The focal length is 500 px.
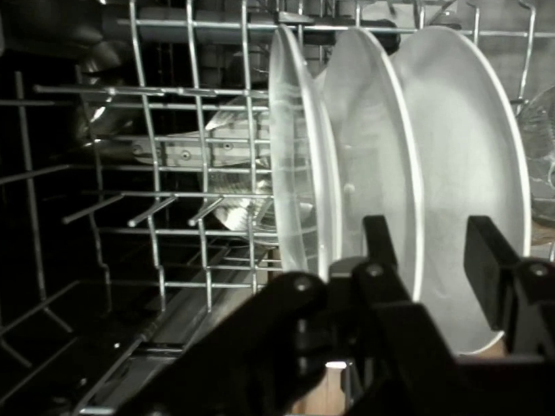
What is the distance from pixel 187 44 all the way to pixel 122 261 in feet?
0.629

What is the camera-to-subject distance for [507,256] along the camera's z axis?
134 mm

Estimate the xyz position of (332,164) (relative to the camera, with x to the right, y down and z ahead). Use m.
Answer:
(0.026, -0.021, 0.231)

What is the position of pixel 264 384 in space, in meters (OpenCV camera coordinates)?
(-0.002, 0.035, 0.101)

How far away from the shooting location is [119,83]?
0.411 m

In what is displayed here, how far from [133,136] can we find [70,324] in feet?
0.520

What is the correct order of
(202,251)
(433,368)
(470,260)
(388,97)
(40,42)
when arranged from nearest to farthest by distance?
1. (433,368)
2. (470,260)
3. (388,97)
4. (40,42)
5. (202,251)

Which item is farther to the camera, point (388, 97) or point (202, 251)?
point (202, 251)

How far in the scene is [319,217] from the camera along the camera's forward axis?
0.716ft

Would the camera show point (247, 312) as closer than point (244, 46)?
Yes

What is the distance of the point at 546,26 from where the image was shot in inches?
14.18

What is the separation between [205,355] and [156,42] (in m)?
0.347

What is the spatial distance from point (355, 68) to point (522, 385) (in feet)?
0.747

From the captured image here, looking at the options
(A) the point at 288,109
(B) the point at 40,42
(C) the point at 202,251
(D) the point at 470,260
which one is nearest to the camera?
(D) the point at 470,260

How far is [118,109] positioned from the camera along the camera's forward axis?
420 millimetres

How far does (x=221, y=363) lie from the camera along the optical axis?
0.096 meters

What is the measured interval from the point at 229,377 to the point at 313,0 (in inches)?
13.83

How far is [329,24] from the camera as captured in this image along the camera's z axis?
14.20 inches

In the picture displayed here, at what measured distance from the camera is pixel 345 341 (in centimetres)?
12.0

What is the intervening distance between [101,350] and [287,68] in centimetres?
25.5

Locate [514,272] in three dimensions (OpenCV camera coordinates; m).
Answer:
(0.062, 0.017, 0.125)

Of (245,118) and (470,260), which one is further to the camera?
(245,118)

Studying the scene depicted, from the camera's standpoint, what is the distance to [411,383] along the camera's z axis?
78mm
